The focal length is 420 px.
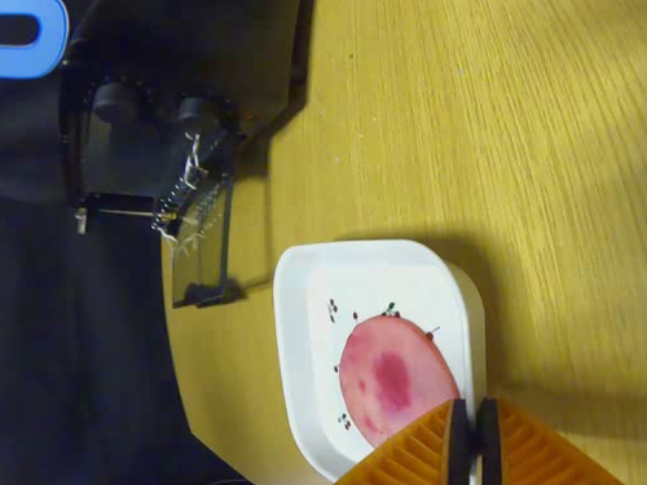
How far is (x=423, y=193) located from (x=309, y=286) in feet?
0.33

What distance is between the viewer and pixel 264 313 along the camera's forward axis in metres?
0.36

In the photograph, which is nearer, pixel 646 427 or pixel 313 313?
pixel 646 427

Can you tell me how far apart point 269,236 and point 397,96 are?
0.18m

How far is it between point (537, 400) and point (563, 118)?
13.2 cm

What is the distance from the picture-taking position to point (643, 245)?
108 millimetres

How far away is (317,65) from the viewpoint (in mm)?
290

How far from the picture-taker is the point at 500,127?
0.520ft

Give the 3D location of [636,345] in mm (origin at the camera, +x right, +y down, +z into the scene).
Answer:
(102, 43, 110)

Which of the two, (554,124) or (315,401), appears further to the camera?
(315,401)

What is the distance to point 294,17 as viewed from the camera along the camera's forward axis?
32.2 cm

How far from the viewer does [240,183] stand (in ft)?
1.35

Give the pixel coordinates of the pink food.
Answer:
[395,378]

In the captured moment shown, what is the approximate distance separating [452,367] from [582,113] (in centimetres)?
12.4

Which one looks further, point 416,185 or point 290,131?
point 290,131

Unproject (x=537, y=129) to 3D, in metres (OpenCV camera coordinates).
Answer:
(0.080, -0.051, 0.143)

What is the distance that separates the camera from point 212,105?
29.4 centimetres

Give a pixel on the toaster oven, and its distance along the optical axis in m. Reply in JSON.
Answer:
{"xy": [194, 60], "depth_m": 0.280}

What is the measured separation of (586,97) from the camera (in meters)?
0.12
